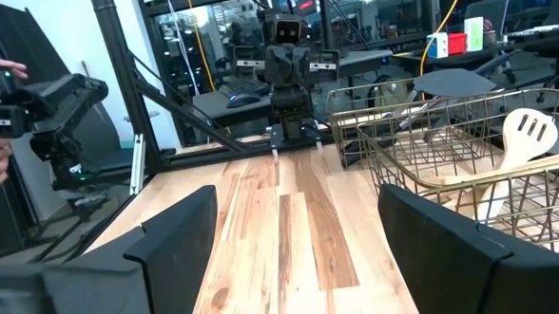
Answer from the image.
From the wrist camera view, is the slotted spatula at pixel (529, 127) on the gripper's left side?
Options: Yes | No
No
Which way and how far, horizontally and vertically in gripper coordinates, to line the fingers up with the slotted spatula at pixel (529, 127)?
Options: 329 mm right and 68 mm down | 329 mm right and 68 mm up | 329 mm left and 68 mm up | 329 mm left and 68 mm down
329 mm right and 68 mm down
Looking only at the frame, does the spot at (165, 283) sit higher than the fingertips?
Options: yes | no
no
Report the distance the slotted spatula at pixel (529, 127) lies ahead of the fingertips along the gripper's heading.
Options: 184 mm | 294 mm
294 mm
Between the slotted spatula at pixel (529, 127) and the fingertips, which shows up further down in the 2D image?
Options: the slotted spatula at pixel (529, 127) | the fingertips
the fingertips
